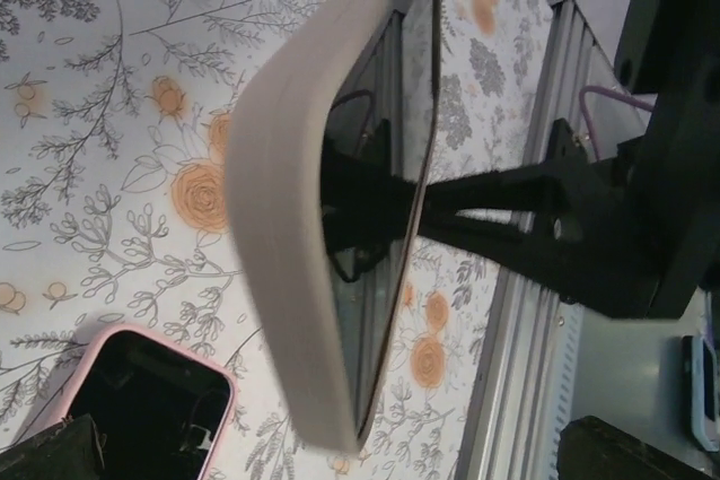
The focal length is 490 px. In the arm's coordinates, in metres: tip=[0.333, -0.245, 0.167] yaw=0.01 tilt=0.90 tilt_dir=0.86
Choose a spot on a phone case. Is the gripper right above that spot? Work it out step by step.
Phone case: pixel (67, 398)
Where the gripper would land: (106, 405)
Error right in the image: about -0.015 m
Error up in the image: about 0.004 m
Image right, in the arm's axes = (cos(yaw), sin(yaw)) = (cos(0.01), sin(0.01)) = (1.000, 0.010)
Image up, in the arm's axes = (-sin(yaw), cos(yaw)) = (-0.010, 1.000)
Move = error right * image right + error up * image up = -0.015 * (1.000, 0.010) + 0.004 * (-0.010, 1.000) = (-0.015, 0.004) m
New position = tip + move = (0.333, -0.245) + (-0.015, 0.004) = (0.318, -0.241) m
Distance to move = sqrt((-0.015)^2 + 0.004^2) = 0.016 m
Lined up (within 0.02 m)? 0.016 < 0.02, so yes
